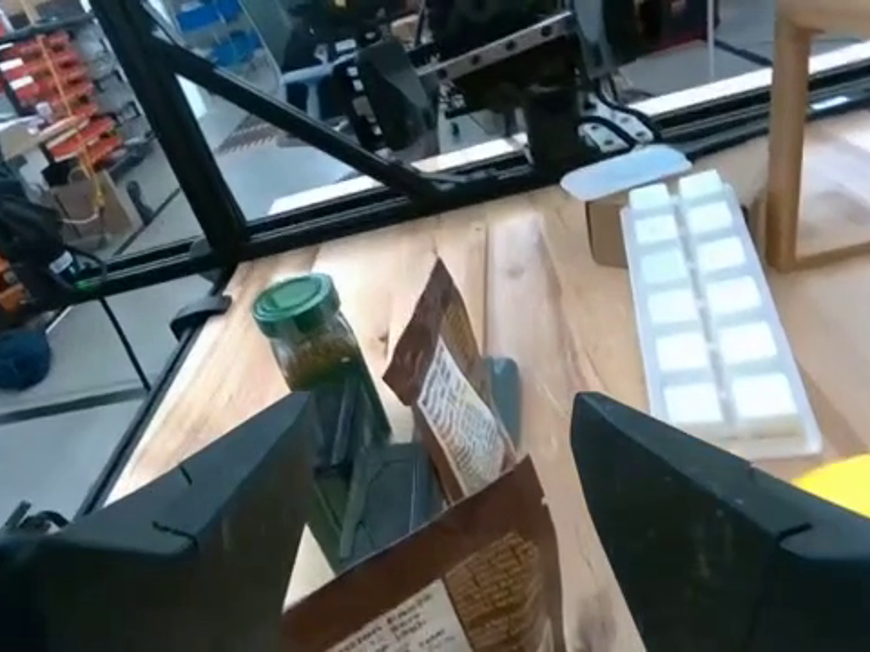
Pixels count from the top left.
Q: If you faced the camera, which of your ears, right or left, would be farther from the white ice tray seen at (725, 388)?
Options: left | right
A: right
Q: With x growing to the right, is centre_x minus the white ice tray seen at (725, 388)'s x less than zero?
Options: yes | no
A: yes
